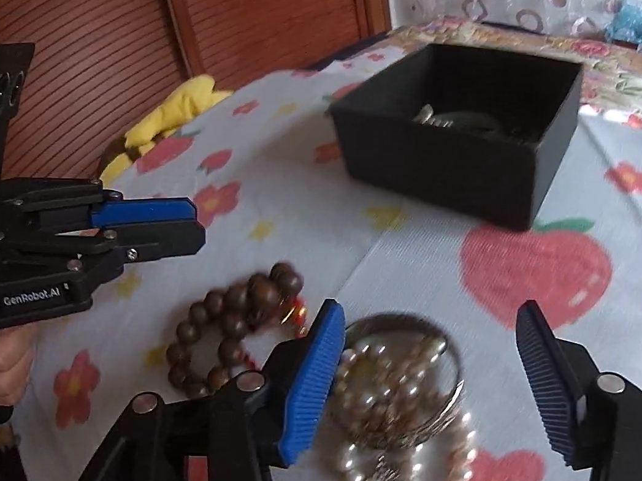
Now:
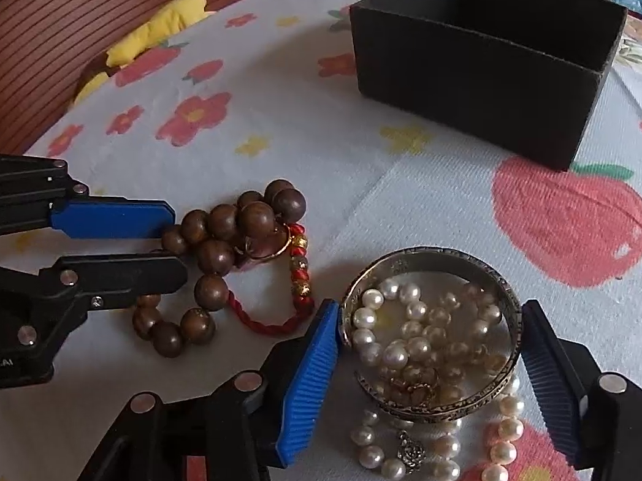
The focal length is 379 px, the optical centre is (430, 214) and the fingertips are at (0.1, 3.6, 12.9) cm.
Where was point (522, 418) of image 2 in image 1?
[476, 445]
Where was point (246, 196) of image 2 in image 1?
[255, 277]
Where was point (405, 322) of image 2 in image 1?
[374, 373]
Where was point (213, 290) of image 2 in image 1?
[233, 351]
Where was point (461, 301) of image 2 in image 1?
[418, 354]
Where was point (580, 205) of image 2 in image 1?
[539, 261]
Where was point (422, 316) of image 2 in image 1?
[387, 368]
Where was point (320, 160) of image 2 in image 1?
[316, 241]
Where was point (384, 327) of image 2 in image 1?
[356, 378]
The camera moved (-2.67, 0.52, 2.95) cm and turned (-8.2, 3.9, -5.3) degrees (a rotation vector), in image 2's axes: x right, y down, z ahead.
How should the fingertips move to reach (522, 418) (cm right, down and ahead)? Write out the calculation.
In image 1: (476, 445)
Lens distortion: too large to triangulate
Depth ≈ 10.6 cm
Right of the camera ≈ 3.0 cm
Down from the camera ≈ 6.5 cm
Offset = (right, down, depth) − fingertips = (3.0, 6.5, 10.6) − (0.1, 3.6, 12.9) = (2.9, 2.9, -2.3) cm
Between the fingers? no
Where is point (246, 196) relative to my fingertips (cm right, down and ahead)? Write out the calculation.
In image 1: (255, 277)
Lens distortion: too large to triangulate
Depth ≈ 14.0 cm
Right of the camera ≈ -7.5 cm
Down from the camera ≈ -0.8 cm
Offset = (right, down, depth) − fingertips = (-7.5, -0.8, 14.0) − (0.1, 3.6, 12.9) = (-7.6, -4.4, 1.1) cm
Between the fingers? no
